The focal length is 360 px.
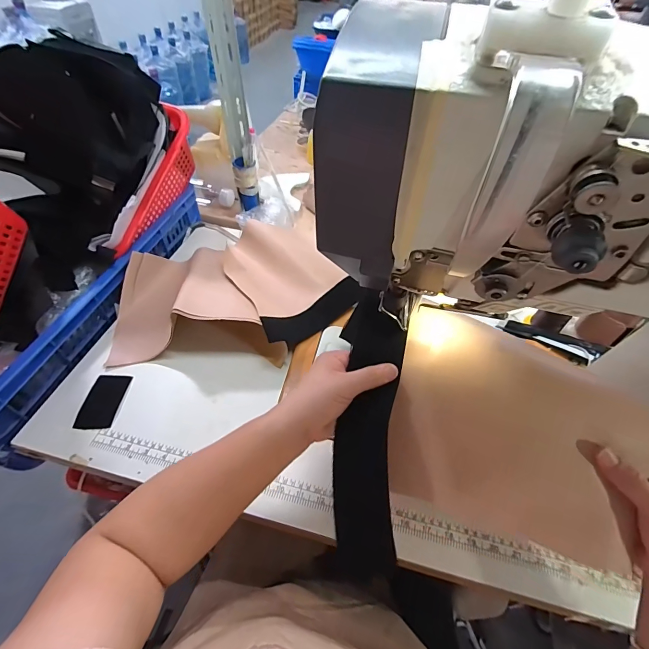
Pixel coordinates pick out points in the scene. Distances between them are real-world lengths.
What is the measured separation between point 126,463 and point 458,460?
393 mm

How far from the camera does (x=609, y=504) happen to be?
292 millimetres

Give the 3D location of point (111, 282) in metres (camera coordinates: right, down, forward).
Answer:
(-0.353, -0.069, 0.588)

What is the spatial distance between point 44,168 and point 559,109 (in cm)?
74.2

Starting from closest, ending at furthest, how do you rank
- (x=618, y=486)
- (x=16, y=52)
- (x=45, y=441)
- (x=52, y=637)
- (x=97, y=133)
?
(x=52, y=637), (x=618, y=486), (x=45, y=441), (x=16, y=52), (x=97, y=133)

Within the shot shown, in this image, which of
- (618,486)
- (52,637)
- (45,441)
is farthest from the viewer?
(45,441)

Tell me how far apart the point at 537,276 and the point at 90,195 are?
736 mm

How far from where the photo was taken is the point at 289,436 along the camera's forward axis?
318mm

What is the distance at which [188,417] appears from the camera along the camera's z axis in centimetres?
48.9

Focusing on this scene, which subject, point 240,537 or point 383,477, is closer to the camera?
point 383,477

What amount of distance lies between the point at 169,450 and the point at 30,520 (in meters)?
0.961

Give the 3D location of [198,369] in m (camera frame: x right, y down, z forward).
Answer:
(-0.190, 0.068, 0.537)

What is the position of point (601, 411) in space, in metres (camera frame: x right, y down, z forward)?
(0.242, 0.076, 0.311)

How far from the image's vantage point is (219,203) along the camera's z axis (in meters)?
0.829

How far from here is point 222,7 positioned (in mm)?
532

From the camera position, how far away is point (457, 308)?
308 millimetres

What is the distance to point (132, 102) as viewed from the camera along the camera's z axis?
0.575 metres

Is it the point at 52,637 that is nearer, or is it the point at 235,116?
the point at 52,637

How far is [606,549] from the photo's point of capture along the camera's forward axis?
0.963 feet

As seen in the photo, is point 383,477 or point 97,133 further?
point 97,133

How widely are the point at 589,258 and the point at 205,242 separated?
2.316 ft

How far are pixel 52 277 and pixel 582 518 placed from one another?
2.358 feet

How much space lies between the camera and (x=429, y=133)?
175 millimetres
